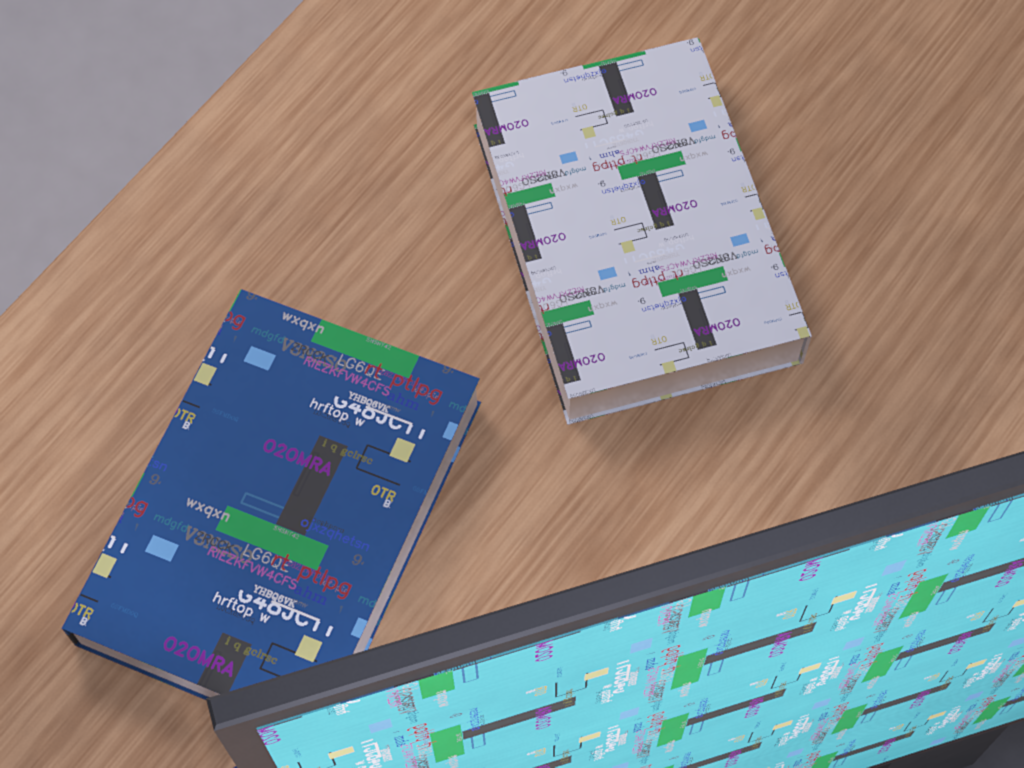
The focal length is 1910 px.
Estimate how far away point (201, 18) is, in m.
1.934
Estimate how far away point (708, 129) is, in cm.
101.9
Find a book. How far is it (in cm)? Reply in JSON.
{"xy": [637, 231], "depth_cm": 99.4}
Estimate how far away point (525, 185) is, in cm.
100.6
